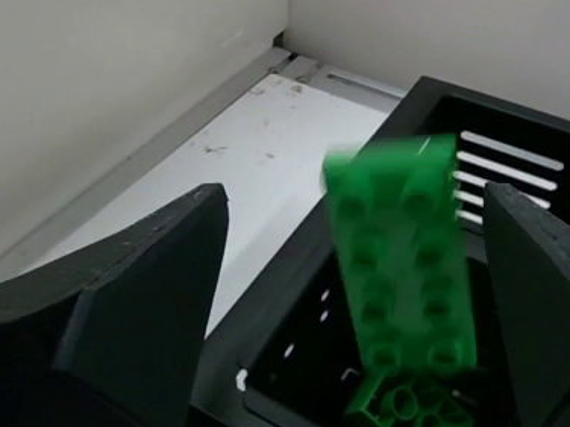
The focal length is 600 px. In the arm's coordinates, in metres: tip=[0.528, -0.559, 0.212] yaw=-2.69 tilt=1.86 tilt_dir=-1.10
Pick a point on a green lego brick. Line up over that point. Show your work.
Green lego brick: pixel (400, 267)
Going straight down, the gripper lands at: (351, 195)
Offset right in the picture ≈ 0.012 m
Offset up in the picture ≈ -0.016 m
Picture right, in the arm's axes = (cos(yaw), sin(yaw)) = (cos(-2.69), sin(-2.69)) = (-0.900, -0.436)
Picture up, in the arm's axes = (-sin(yaw), cos(yaw)) = (0.436, -0.900)
Move = offset right × picture right + offset up × picture up = 0.012 × (-0.900, -0.436) + (-0.016) × (0.436, -0.900) = (-0.018, 0.009) m
New position = tip + move = (0.528, -0.559) + (-0.018, 0.009) = (0.510, -0.550) m
Length of the move = √((-0.018)² + 0.009²) = 0.02012 m
Lined up before the move (within 0.02 m)? 0.02012 ≥ 0.02, so no
